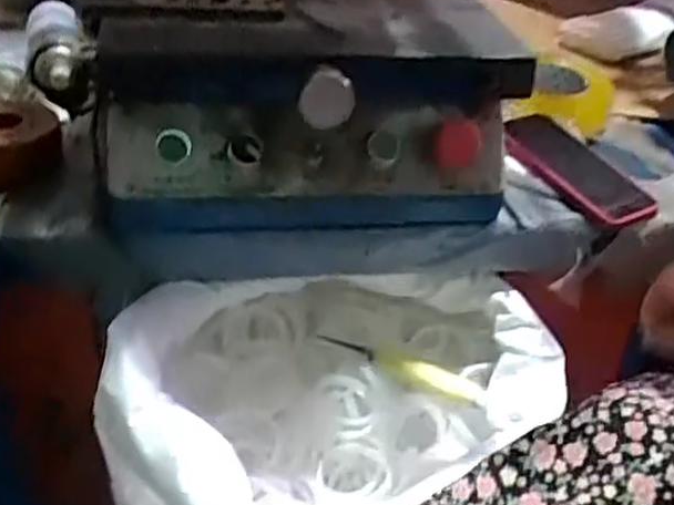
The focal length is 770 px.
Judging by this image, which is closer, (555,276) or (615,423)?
(615,423)

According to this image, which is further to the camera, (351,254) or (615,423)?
(351,254)

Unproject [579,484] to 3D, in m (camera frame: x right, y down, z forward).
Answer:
(0.154, 0.148, 0.498)

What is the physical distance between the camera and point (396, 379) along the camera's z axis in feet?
2.359

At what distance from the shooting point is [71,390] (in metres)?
0.737

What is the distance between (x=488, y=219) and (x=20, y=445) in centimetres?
49.3

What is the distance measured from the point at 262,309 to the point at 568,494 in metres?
0.365

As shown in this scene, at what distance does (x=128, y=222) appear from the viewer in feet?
2.101

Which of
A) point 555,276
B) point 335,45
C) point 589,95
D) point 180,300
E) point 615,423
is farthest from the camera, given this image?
point 589,95

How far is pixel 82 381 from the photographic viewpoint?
2.417 feet

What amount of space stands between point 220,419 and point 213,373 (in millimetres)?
39

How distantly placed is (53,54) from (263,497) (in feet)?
1.660

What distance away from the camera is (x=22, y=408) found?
28.59 inches

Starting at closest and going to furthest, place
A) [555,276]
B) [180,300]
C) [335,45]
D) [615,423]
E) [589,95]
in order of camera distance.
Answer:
[615,423] → [335,45] → [180,300] → [555,276] → [589,95]

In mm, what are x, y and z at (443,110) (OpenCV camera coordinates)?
(90, -120, 653)

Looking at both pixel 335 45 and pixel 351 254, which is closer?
pixel 335 45

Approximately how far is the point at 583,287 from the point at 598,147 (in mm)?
186

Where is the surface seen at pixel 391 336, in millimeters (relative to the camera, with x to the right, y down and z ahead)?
(57, 88, 815)

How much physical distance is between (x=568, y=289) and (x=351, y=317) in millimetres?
217

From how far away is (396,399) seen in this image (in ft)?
2.303

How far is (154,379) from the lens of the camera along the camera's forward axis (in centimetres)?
57.9

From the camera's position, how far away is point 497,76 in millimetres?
619

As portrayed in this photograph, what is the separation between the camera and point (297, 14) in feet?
2.067
